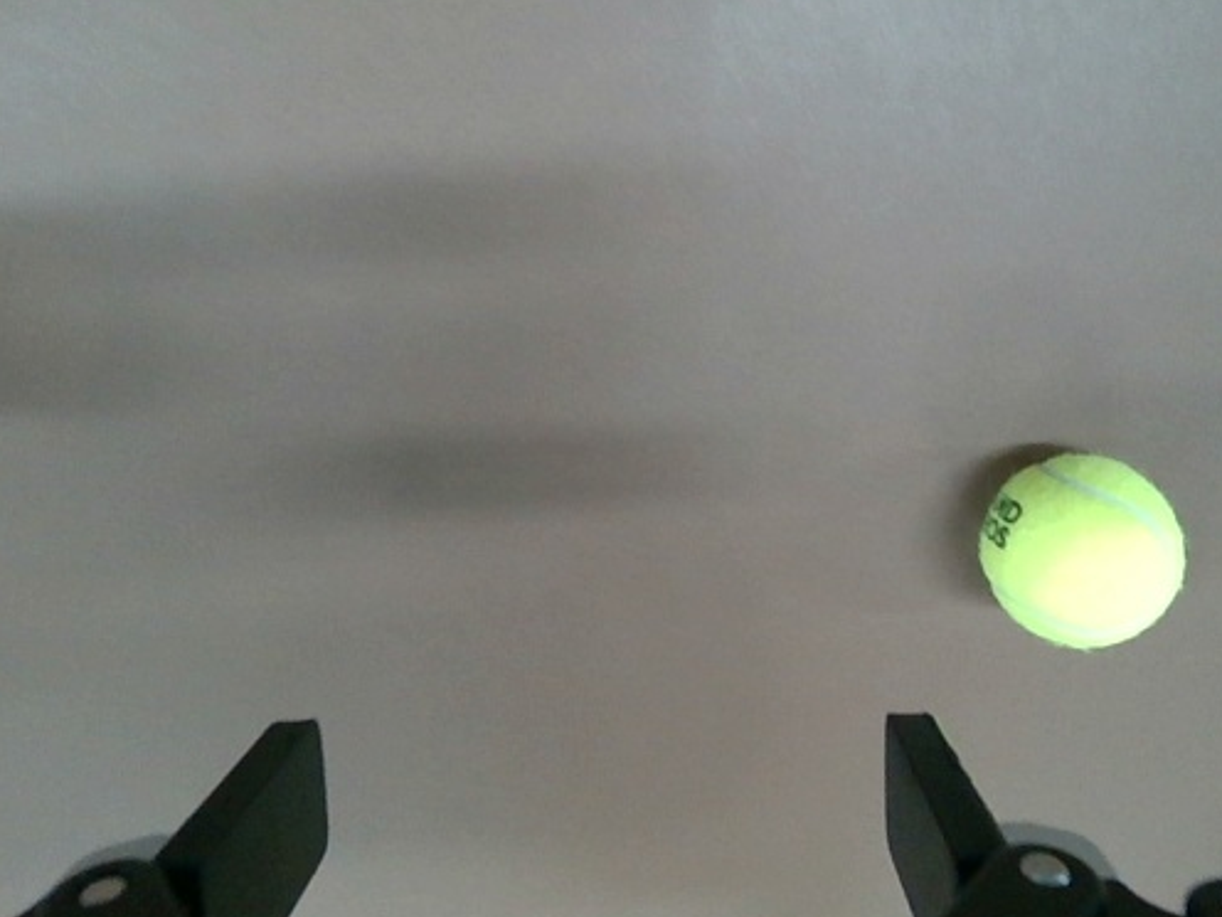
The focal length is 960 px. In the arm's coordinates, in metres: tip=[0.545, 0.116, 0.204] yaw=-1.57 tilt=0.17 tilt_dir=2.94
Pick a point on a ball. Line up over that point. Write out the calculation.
Ball: at (1085, 548)
Going straight down, the gripper lands at: (652, 394)
Gap right in the picture ≈ 0.149 m
Gap up in the picture ≈ -0.041 m
Picture right, in the arm's axes = (cos(yaw), sin(yaw)) = (cos(-1.57), sin(-1.57)) = (0.001, -1.000)
Picture up, in the arm's axes = (-sin(yaw), cos(yaw)) = (1.000, 0.001)
Move = gap right · picture right + gap up · picture up = 0.149 · (0.001, -1.000) + (-0.041) · (1.000, 0.001) = (-0.041, -0.149) m
New position = tip + move = (0.545, 0.116) + (-0.041, -0.149) = (0.504, -0.033) m
Length of the move = √((-0.041)² + (-0.149)²) = 0.155 m
Lined up before moving (within 0.02 m)? 0.155 ≥ 0.02, so no
